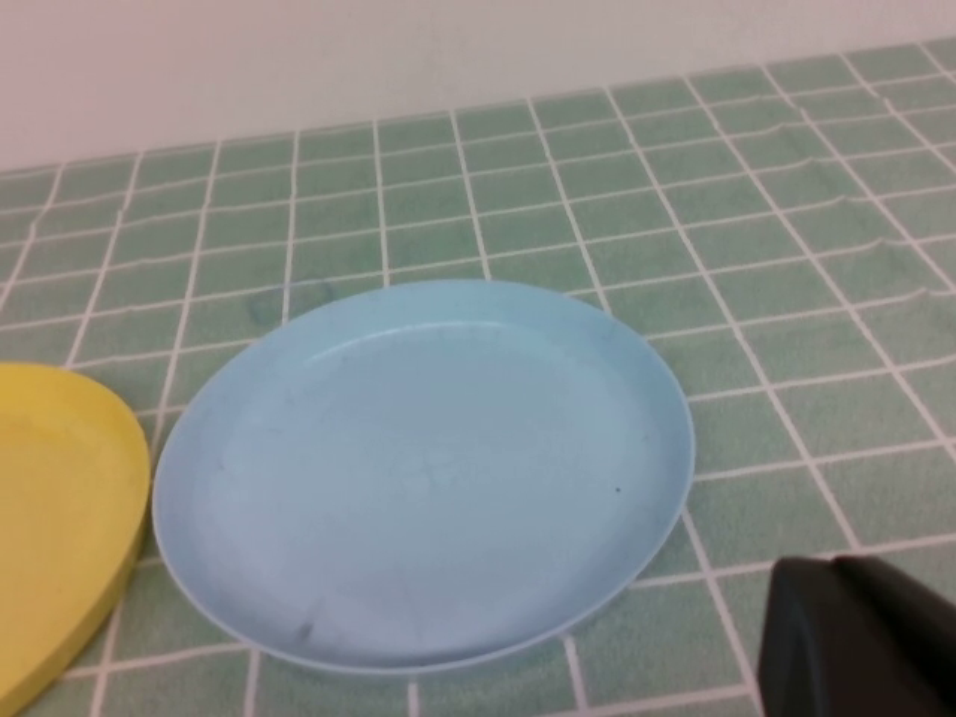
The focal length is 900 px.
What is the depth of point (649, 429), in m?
0.335
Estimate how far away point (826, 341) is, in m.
0.369
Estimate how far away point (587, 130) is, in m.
0.506
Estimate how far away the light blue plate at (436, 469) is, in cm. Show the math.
Real span ≈ 18.9 cm
Edges: (158, 533), (690, 422)
Apparent span = √((690 − 158)² + (533 − 422)²) = 543 px
Distance from the camera = focal length × real span / apparent span = 900 × 18.9 / 543 = 31.3 cm
